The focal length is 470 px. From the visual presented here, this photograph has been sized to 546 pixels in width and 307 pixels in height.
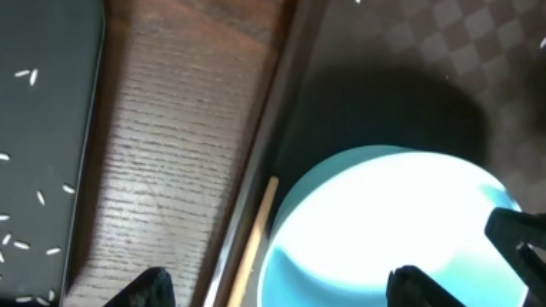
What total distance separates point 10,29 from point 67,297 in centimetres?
13.0

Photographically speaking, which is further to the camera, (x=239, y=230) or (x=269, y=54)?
(x=239, y=230)

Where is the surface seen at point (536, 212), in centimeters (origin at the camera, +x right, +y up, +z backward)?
(14.3, -3.2, -25.0)

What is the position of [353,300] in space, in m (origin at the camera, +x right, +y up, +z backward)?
(0.042, -0.076, -0.245)

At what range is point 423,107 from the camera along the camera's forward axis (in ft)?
0.73

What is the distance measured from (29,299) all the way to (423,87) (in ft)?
0.70

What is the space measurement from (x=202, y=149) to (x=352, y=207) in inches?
3.04

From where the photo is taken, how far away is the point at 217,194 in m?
0.23

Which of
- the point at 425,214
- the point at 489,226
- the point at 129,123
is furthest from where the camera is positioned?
the point at 425,214

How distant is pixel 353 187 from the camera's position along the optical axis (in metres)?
0.22

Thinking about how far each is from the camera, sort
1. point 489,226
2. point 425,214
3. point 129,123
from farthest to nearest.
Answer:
point 425,214
point 129,123
point 489,226

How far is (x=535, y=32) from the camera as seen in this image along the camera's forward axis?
8.57 inches

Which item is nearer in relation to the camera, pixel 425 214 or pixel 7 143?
pixel 7 143

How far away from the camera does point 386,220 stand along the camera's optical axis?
0.23 metres

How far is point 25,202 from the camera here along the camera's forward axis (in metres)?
0.21

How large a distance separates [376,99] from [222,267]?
0.11 metres

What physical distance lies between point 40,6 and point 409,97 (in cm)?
16.7

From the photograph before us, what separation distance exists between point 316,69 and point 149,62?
74 millimetres

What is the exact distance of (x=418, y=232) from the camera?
23.5 centimetres

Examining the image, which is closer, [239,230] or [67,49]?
[67,49]

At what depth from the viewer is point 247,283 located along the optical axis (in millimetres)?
240

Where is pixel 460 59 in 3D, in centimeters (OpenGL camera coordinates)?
(9.0, 4.5, -21.7)

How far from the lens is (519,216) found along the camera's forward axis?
7.02 inches
